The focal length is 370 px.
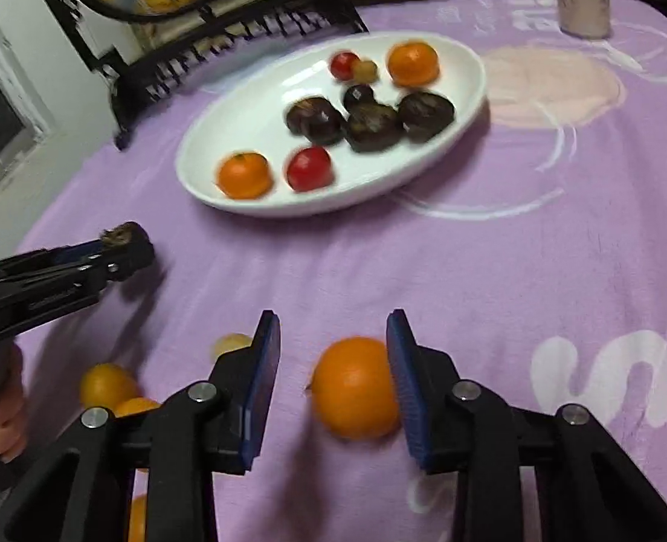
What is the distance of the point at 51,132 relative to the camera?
3.329ft

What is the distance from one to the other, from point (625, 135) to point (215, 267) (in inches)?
11.68

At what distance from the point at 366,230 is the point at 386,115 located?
0.276ft

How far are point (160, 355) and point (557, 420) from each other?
0.21 meters

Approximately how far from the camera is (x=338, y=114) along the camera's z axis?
0.840 ft

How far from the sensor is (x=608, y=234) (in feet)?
0.51

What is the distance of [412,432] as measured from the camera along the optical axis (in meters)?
0.08

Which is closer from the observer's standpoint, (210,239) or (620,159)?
(620,159)

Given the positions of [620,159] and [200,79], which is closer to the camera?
[620,159]

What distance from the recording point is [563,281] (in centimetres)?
15.4

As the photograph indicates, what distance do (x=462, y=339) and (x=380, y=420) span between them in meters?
0.06

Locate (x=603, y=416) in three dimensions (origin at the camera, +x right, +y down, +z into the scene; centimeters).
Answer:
(10.7, 6.3, 11.3)

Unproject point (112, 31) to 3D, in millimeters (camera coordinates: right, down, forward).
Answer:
(-900, -924, 1064)

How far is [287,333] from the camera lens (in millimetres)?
192

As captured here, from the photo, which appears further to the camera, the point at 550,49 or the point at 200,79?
the point at 200,79

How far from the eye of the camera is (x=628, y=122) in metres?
0.19

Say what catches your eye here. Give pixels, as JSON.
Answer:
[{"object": "white oval plate", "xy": [232, 147]}]

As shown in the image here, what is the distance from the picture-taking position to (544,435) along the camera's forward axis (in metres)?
0.07
